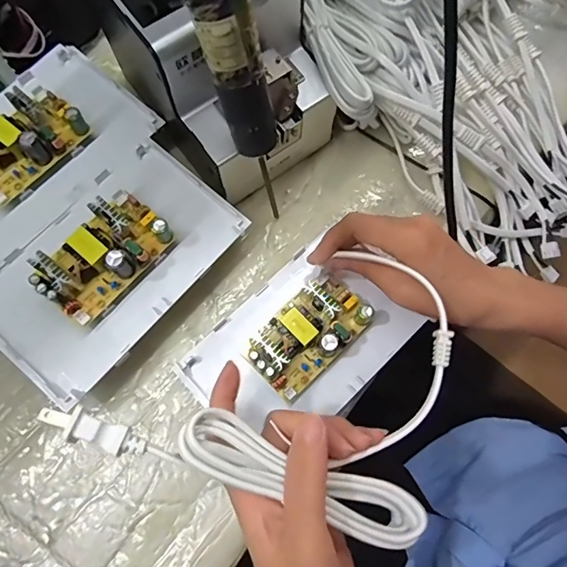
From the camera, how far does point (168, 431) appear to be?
0.360m

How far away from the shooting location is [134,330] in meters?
0.343

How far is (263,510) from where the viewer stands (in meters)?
0.236

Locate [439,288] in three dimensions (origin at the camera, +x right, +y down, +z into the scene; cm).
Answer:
(10.8, 0.4, 31.2)

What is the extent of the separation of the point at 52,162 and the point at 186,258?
0.140 meters

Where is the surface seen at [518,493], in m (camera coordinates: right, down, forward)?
(0.221, 0.197, 0.422)

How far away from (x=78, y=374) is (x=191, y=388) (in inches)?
3.39

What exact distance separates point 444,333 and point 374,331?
90 mm

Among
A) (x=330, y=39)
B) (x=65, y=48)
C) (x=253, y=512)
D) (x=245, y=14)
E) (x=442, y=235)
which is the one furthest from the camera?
(x=65, y=48)

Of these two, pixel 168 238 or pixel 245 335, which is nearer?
pixel 168 238

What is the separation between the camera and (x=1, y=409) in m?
0.361

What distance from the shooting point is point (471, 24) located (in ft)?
1.467

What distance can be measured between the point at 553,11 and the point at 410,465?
49.8 cm

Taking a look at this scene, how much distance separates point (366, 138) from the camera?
439 millimetres

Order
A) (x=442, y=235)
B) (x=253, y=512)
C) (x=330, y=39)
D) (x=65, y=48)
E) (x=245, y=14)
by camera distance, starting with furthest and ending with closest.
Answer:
(x=65, y=48), (x=330, y=39), (x=442, y=235), (x=245, y=14), (x=253, y=512)

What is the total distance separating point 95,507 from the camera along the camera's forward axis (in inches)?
13.53

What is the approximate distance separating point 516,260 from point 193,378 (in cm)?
31.5

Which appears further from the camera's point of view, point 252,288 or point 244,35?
point 252,288

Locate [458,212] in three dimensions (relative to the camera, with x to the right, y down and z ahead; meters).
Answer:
(0.158, -0.064, 0.403)

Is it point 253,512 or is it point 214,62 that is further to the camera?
point 214,62

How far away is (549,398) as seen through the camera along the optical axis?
2.768ft

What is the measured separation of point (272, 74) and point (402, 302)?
0.656 ft

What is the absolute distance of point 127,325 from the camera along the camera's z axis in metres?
0.343
